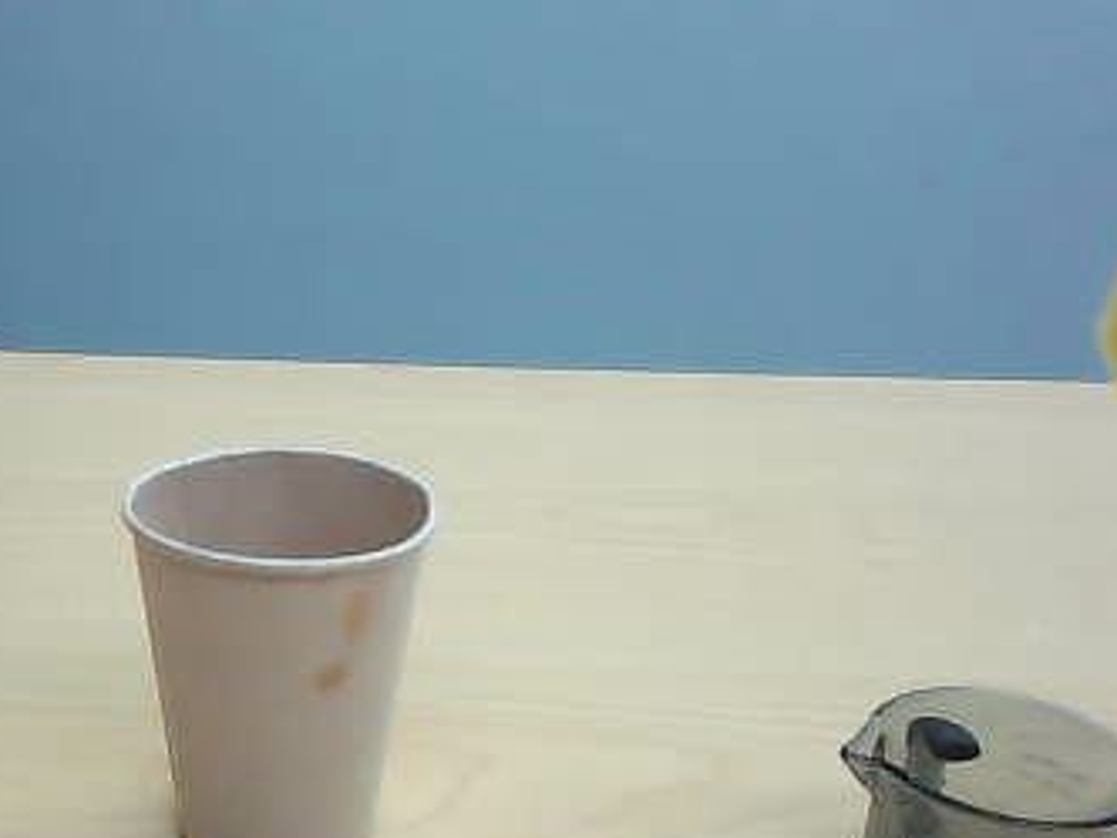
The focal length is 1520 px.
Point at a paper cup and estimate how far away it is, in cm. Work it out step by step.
Location: (277, 701)
Edges: (156, 662), (398, 662)
Size in the image = 398 − 156 = 242 px
Actual size ≈ 5.9 cm
Depth = focal length × actual size / size in the image = 1520 × 5.9 / 242 = 37.1 cm
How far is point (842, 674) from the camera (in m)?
0.498
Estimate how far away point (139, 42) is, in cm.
71.6
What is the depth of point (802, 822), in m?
0.422
